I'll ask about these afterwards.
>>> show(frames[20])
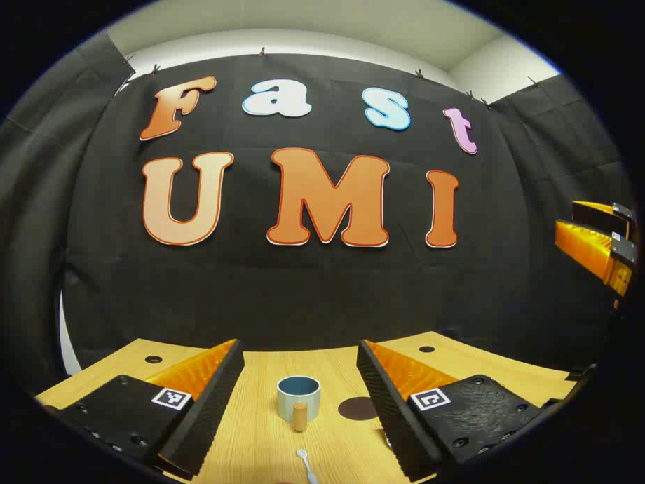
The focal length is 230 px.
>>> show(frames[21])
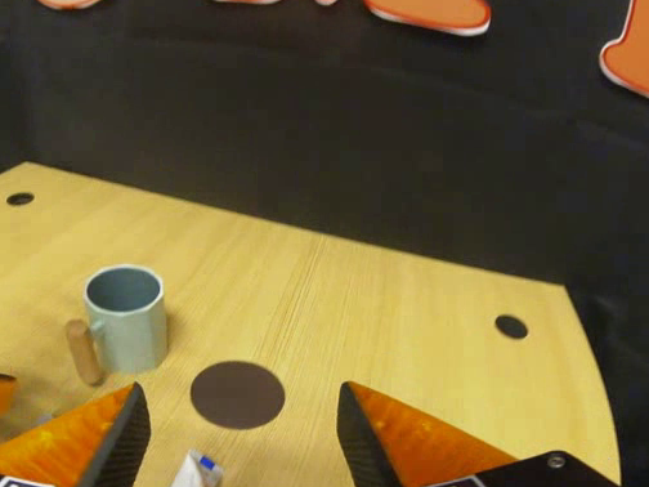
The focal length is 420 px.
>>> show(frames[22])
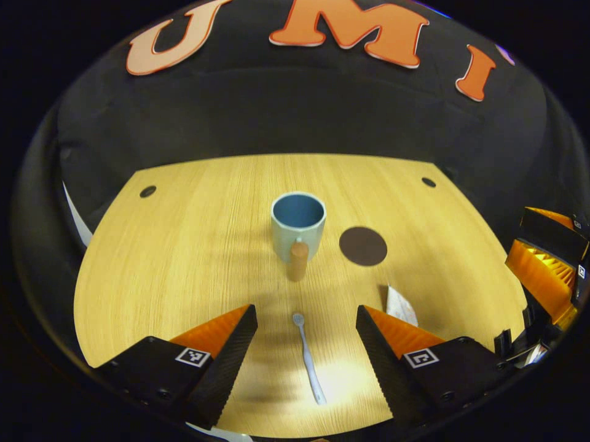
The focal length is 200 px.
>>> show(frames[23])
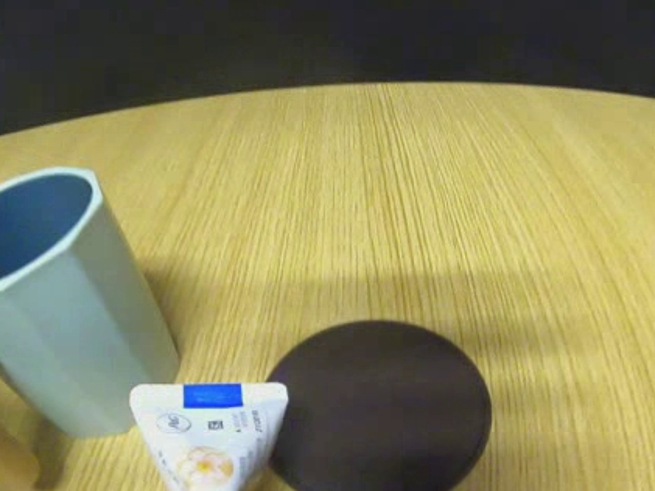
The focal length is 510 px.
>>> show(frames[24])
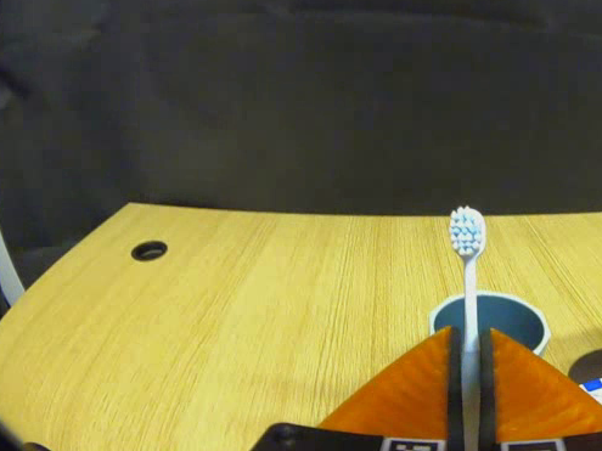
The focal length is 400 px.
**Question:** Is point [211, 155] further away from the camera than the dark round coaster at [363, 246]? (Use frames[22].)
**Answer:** Yes

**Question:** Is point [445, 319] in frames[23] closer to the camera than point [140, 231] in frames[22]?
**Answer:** Yes

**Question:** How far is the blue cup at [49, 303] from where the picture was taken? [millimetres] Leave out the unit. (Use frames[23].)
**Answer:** 134

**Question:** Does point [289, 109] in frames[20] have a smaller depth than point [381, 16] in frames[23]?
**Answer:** No

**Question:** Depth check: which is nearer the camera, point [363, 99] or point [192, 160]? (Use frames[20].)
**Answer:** point [192, 160]

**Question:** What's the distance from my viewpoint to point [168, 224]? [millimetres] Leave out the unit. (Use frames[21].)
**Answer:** 558

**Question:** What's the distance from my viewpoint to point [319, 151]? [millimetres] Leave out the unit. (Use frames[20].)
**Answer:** 674

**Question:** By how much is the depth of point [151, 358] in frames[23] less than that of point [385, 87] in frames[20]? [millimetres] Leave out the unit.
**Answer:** 548

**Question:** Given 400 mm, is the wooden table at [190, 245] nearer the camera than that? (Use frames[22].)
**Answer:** Yes

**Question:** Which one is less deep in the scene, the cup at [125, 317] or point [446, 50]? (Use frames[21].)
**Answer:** cup at [125, 317]

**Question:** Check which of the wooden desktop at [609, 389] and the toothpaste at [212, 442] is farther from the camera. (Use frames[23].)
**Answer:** wooden desktop

